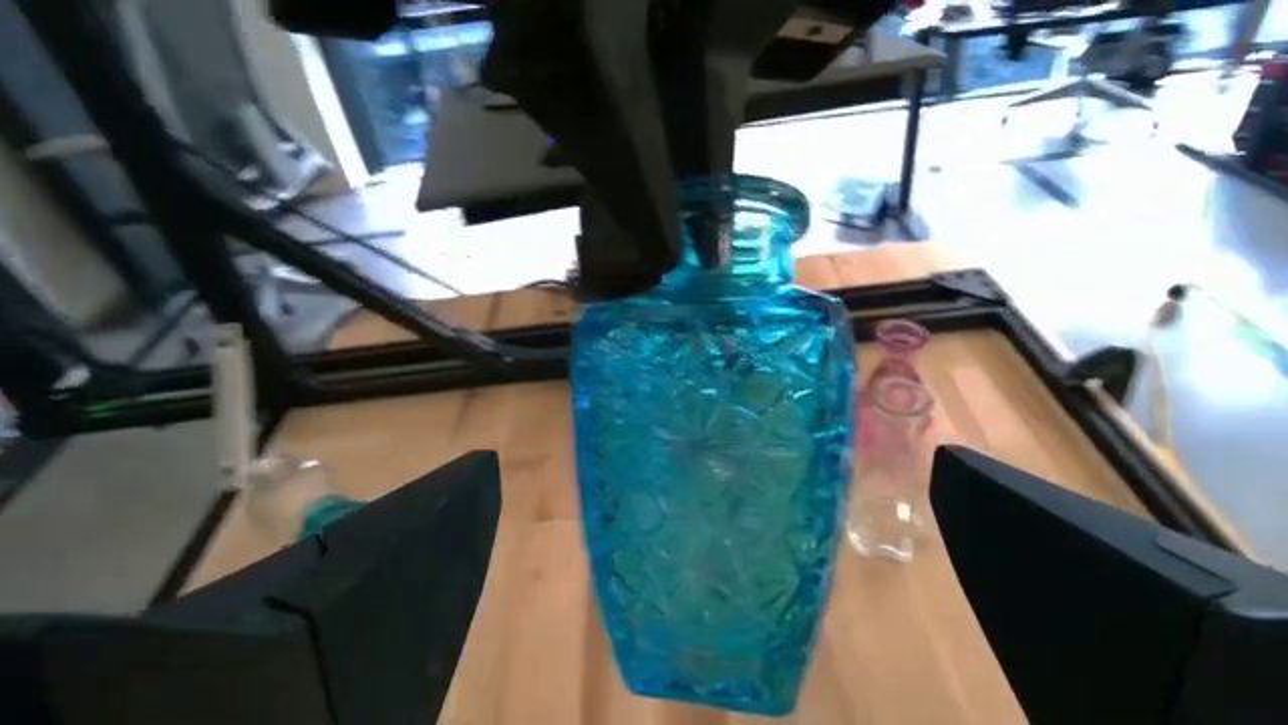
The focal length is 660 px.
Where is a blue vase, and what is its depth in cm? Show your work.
Pixel: (713, 359)
Edges: (576, 445), (852, 445)
Size in the image = 852 − 576 = 276 px
Physical size ≈ 6.5 cm
Distance from the camera = focal length × physical size / size in the image = 660 × 6.5 / 276 = 15.5 cm
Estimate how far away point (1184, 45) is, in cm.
295.3
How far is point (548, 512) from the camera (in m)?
0.528
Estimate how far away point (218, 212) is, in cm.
53.9
